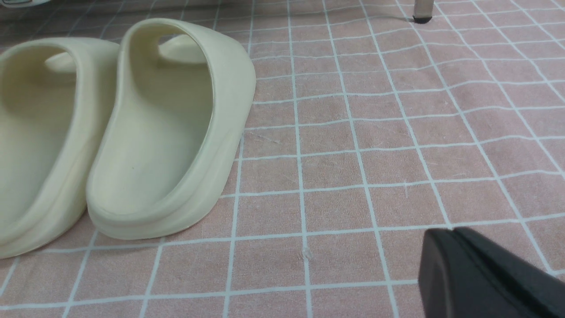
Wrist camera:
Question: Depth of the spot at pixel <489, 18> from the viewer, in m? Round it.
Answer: 0.45 m

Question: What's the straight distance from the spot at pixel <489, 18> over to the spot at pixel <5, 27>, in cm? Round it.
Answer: 62 cm

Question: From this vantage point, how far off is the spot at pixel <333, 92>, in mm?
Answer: 371 mm

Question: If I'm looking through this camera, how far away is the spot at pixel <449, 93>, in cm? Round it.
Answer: 36 cm

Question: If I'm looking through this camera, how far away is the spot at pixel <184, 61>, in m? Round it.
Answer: 0.37 m

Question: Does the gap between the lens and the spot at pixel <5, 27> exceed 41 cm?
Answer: yes

